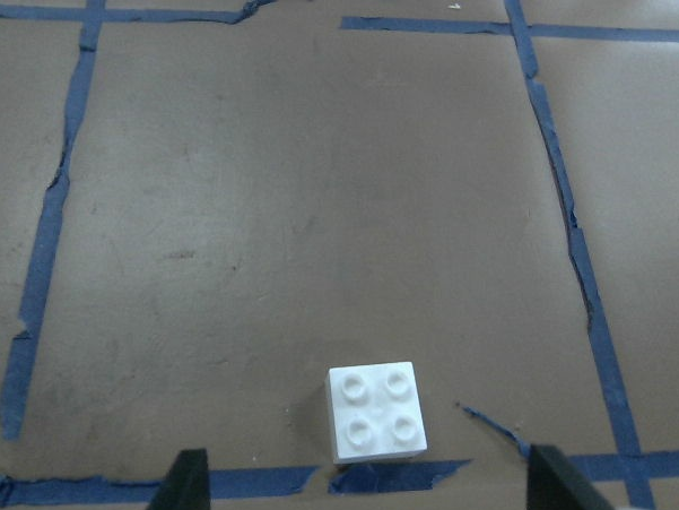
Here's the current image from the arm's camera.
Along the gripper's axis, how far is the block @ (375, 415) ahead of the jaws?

approximately 2.7 centimeters

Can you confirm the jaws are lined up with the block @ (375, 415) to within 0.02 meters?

yes

